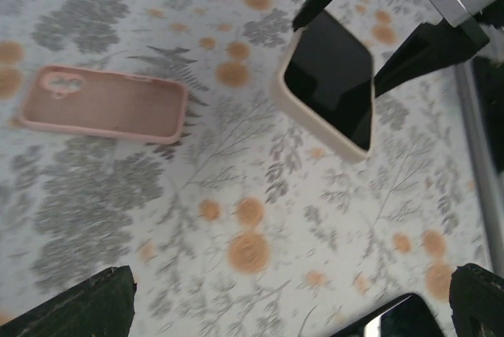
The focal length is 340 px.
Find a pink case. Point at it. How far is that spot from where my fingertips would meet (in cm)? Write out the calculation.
Where the fingertips would meet: pixel (290, 285), depth ~ 9.5 cm
Pink case: pixel (99, 103), depth ~ 34.7 cm
Forward = object depth - fingertip depth = 34.7 - 9.5 = 25.2 cm
Right of the fingertips ~ -19.5 cm
Down from the fingertips ~ -9.8 cm
Distance = sqrt(forward**2 + right**2 + down**2) = sqrt(25.2**2 + (-19.5)**2 + (-9.8)**2) = 33.3 cm
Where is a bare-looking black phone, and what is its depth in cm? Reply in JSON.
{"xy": [400, 328], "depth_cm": 30.5}
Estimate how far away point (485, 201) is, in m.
0.406
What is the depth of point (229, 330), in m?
0.283
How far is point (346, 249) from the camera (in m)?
0.338
